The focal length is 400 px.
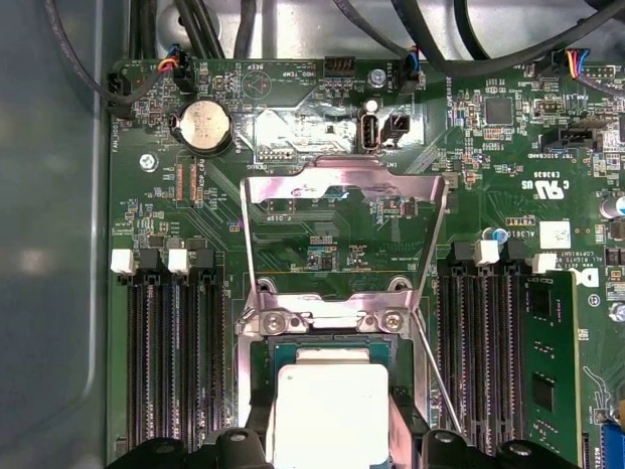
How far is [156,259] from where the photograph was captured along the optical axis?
0.143 m

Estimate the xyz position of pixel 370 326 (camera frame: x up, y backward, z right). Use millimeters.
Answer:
(-36, -155, 23)

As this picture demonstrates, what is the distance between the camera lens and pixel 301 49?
0.183 meters

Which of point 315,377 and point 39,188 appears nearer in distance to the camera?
point 39,188

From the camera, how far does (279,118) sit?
0.166 meters

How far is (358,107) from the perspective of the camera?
0.168 meters

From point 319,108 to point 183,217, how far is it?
0.236 ft

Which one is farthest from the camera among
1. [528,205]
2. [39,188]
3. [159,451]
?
[528,205]

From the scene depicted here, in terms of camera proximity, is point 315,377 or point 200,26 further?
point 200,26

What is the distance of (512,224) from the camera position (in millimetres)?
168

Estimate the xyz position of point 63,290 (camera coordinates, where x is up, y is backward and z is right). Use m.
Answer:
(-0.019, -0.134, -0.085)

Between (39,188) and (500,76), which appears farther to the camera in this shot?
(500,76)

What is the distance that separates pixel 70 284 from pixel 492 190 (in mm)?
167

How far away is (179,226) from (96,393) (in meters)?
0.072

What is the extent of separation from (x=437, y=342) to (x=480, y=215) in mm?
55

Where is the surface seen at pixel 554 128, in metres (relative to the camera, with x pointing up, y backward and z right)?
(0.045, -0.171, 0.103)

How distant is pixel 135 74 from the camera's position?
0.164 m

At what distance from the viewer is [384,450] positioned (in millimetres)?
146

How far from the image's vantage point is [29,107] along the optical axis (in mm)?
119

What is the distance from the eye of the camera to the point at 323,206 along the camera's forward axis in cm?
16.5

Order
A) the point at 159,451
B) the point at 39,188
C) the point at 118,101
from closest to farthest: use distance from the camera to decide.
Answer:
the point at 159,451
the point at 39,188
the point at 118,101

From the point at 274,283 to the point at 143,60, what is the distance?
108 mm

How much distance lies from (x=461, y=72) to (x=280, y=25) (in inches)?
3.31
